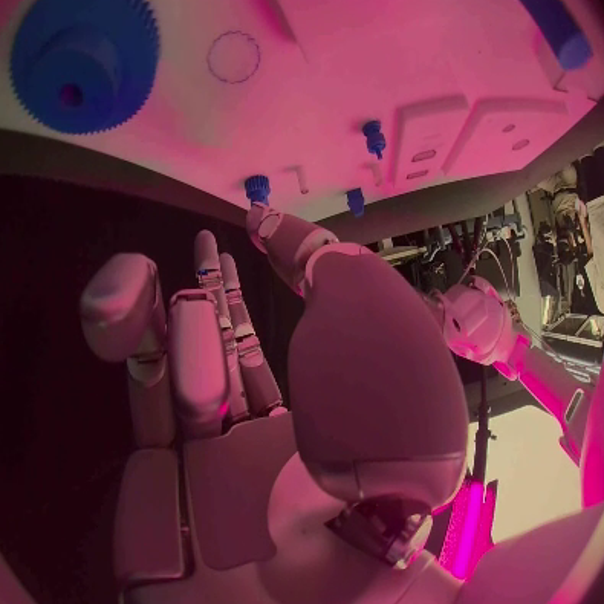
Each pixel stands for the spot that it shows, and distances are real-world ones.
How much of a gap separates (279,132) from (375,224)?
35.3 cm

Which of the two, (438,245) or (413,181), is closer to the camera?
(413,181)

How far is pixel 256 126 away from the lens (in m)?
0.108

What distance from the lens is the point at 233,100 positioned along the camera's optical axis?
0.277 ft

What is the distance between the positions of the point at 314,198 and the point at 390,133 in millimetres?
112

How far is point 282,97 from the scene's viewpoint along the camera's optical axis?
9.1cm

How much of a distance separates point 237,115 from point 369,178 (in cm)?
15.9

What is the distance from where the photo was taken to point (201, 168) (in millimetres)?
132

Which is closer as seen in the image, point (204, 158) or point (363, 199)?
point (204, 158)

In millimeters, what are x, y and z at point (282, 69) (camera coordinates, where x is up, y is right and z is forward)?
(90, -8, 75)

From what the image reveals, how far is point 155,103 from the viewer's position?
0.067 metres

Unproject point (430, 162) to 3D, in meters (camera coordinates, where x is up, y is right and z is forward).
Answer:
(0.109, 0.130, 0.166)

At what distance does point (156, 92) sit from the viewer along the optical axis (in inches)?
2.44

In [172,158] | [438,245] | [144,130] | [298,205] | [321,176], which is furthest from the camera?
[438,245]

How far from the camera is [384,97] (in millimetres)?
99

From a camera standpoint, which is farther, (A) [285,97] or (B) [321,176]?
(B) [321,176]

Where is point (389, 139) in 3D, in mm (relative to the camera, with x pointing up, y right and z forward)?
(106, 73, 141)

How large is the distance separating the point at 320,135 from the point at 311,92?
0.129 feet

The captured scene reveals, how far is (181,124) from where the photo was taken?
0.286 feet

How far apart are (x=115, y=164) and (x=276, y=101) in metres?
0.110

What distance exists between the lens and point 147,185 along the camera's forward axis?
0.125m

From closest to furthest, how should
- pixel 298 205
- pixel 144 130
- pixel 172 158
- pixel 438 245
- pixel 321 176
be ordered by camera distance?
1. pixel 144 130
2. pixel 172 158
3. pixel 321 176
4. pixel 298 205
5. pixel 438 245
